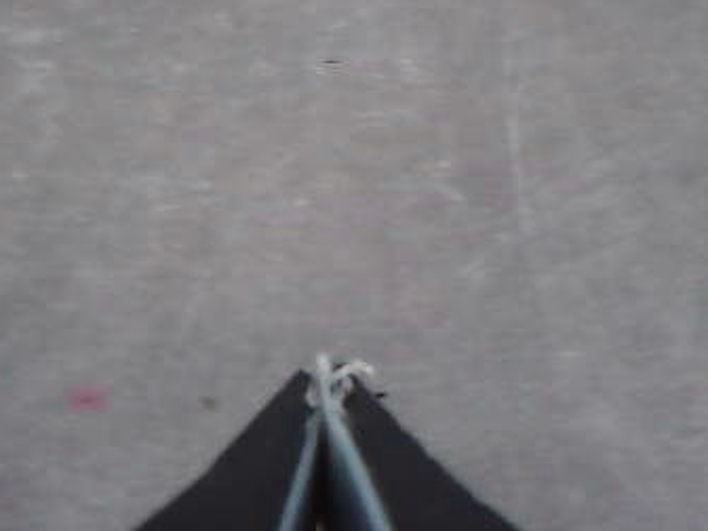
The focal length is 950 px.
The estimated depth of the surface at (333, 437) from the camera is 4.3in.
From the lens, the surface at (593, 150) is about 16.7in away.
The 3D distance between the surface at (159, 281) and the surface at (593, 150) comes to 8.1in.
The direct distance between the surface at (102, 72) and the surface at (333, 437) works out to 15.3in.
Measured from the camera, the surface at (329, 485) is 4.5in away.
Looking through the camera, the surface at (159, 281) is about 13.1in away.
